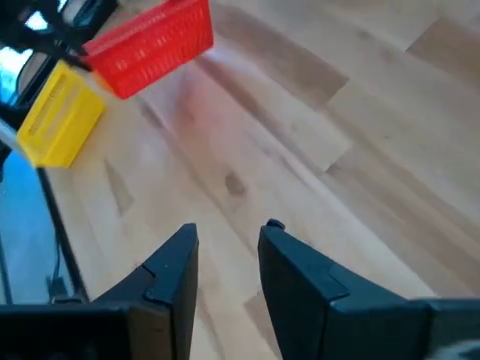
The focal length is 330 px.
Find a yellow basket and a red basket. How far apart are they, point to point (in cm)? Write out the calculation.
Yellow basket: pixel (71, 125), depth ≈ 49.9 cm
Red basket: pixel (158, 40), depth ≈ 35.7 cm
Offset in the image plane ≈ 16.6 cm
Depth offset = 49.9 - 35.7 = 14.2 cm
Distance = √(offset in the image plane² + depth offset²) = √(16.6² + 14.2²) = 21.8 cm
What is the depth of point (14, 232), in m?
2.326
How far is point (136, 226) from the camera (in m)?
0.416
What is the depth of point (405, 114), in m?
0.276
